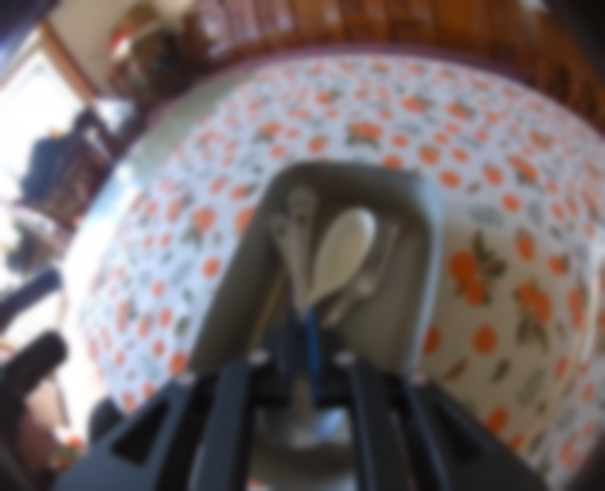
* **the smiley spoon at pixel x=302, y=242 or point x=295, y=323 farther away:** smiley spoon at pixel x=302, y=242
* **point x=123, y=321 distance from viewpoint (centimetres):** 22.7
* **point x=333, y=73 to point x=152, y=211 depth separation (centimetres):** 4.8
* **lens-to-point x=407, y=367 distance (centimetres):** 13.0
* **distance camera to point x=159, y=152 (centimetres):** 42.0
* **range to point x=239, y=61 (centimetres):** 106.8
